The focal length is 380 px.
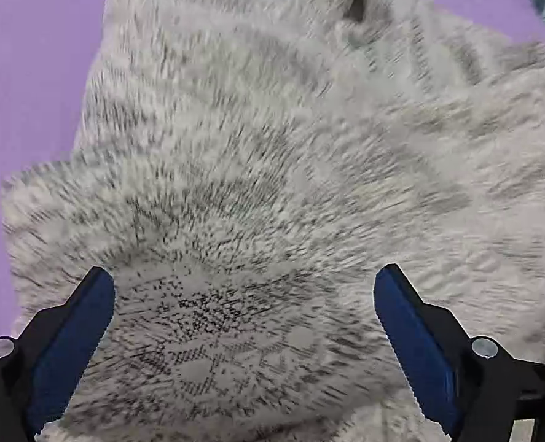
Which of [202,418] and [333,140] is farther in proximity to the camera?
[333,140]

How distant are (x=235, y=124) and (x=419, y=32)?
0.794ft

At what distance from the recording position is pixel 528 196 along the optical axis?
257mm

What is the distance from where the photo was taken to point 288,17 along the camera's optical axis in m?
0.28

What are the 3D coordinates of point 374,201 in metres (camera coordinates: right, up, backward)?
(0.062, 0.011, -0.226)

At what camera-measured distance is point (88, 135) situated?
195 millimetres

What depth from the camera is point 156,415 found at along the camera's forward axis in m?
0.16

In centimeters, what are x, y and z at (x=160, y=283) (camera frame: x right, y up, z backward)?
(-5.2, -3.0, -17.4)

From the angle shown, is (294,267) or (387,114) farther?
(387,114)

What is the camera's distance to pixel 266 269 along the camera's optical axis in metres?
0.20

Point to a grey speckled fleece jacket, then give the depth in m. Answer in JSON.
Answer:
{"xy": [307, 158], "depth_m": 0.222}

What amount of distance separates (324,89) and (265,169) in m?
0.08

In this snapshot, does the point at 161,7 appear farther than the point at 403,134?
No

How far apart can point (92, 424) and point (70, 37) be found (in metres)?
0.27

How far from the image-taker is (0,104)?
0.682ft

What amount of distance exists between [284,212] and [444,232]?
0.11m

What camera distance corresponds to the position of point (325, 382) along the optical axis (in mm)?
187

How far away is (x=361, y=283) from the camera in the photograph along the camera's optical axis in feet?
0.67
